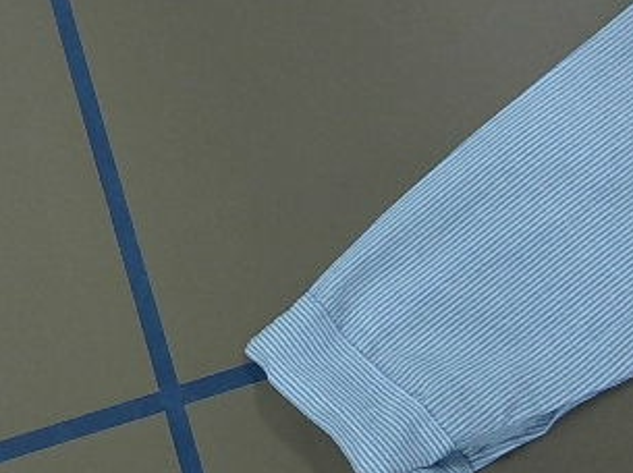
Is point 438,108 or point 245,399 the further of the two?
point 438,108

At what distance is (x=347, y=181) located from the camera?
489mm

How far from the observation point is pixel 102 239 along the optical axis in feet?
1.589

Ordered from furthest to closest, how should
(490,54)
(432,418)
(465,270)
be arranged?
(490,54), (465,270), (432,418)

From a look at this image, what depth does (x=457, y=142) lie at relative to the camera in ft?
1.620

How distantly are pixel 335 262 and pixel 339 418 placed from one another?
0.078 m

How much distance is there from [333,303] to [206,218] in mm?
78

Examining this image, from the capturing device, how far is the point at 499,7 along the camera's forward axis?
1.677ft

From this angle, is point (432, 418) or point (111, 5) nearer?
point (432, 418)

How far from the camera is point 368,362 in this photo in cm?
46.2

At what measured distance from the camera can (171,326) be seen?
1.551ft

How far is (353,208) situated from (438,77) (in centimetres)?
8.2

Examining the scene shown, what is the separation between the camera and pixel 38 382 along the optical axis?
0.467 m

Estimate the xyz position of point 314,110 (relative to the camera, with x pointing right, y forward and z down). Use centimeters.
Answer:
(-0.1, 49.9, -6.5)

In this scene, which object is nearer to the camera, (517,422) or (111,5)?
(517,422)

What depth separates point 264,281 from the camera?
478 millimetres

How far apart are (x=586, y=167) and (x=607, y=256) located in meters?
0.045

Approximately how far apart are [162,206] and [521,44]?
0.660 ft

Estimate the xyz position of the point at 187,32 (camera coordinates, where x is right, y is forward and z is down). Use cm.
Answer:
(-6.9, 51.2, -10.9)

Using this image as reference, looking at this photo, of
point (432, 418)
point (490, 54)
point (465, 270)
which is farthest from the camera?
point (490, 54)

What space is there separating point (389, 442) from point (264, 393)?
2.62 inches

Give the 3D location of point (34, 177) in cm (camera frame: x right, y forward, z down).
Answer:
(-14.7, 49.4, -3.1)

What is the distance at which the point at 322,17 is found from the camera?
51.2 cm
